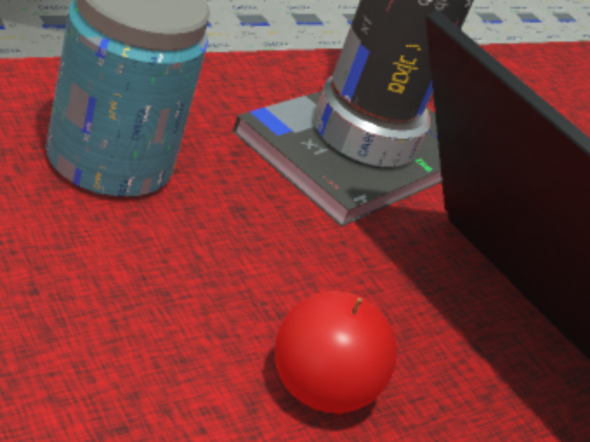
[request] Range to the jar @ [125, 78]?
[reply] 58cm
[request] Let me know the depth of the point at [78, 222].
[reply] 62cm
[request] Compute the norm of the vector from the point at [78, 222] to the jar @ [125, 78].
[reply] 10cm
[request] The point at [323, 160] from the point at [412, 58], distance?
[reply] 10cm
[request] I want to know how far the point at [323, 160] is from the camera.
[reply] 72cm
